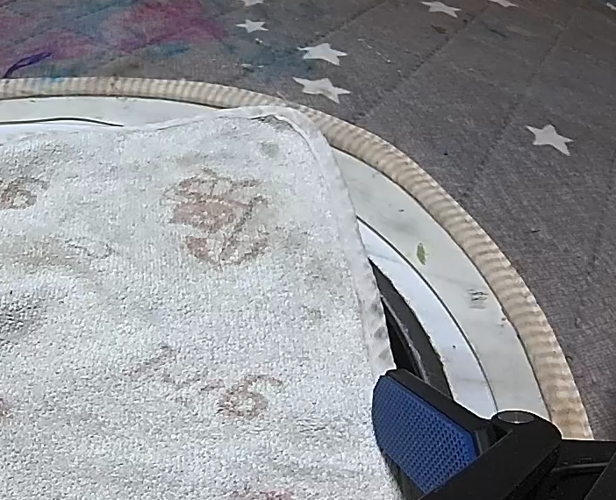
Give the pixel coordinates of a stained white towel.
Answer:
(10, 280)

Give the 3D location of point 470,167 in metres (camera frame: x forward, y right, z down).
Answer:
(0.265, 0.068, -0.033)

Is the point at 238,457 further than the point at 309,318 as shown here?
No

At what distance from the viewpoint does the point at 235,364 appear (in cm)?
17.5

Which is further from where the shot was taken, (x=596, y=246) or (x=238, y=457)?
(x=596, y=246)

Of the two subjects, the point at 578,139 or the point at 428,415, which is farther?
the point at 578,139

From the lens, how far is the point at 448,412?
121mm

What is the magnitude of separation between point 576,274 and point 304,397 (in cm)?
11.7

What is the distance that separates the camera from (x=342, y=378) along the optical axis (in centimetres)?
17.7

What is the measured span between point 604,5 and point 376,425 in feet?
1.66

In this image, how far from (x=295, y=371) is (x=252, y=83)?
162 millimetres

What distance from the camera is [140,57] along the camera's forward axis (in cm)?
30.1

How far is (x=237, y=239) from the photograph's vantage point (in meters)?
0.21

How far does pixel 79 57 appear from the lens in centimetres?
29.6

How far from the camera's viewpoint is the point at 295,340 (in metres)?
0.18

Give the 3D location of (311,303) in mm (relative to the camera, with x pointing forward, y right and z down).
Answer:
(196, 1, 16)

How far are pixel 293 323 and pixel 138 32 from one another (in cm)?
20.9

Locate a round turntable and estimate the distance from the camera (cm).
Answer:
[447,218], 23.7 cm

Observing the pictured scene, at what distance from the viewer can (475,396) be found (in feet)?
0.59
